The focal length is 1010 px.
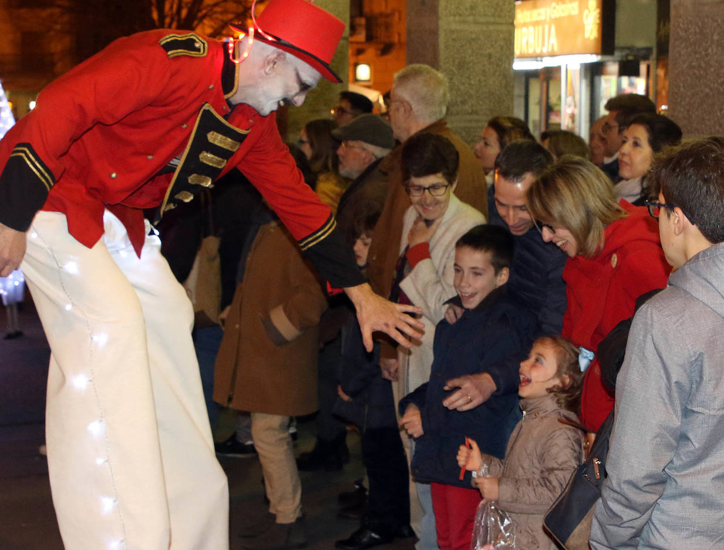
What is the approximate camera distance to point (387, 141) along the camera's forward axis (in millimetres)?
5725

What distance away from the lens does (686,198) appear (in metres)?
2.47

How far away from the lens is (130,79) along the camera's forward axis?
9.89 ft

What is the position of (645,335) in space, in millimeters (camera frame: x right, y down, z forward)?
(671, 142, 2388)

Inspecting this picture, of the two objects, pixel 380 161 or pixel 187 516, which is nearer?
pixel 187 516

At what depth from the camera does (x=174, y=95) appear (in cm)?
318

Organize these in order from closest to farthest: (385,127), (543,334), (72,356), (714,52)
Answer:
1. (72,356)
2. (543,334)
3. (714,52)
4. (385,127)

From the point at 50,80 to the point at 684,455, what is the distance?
80.8 ft

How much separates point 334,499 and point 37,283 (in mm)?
2678

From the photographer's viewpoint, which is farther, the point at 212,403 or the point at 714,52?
the point at 212,403

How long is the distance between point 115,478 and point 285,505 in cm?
179

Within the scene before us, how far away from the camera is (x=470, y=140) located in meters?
7.05

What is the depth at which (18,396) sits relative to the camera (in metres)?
7.29

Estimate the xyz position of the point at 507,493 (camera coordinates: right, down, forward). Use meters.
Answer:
(0.48, 0.73, 3.37)

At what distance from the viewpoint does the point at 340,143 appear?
6.16m

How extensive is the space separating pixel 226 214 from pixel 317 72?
281 cm

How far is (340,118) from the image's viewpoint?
729 centimetres

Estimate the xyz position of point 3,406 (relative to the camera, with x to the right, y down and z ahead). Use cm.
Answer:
(-247, 91, 702)

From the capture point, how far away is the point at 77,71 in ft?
9.86

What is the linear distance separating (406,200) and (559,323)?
4.06 ft

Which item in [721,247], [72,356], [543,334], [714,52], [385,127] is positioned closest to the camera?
[721,247]

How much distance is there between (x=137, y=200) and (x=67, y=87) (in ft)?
2.01

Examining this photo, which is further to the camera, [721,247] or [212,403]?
[212,403]
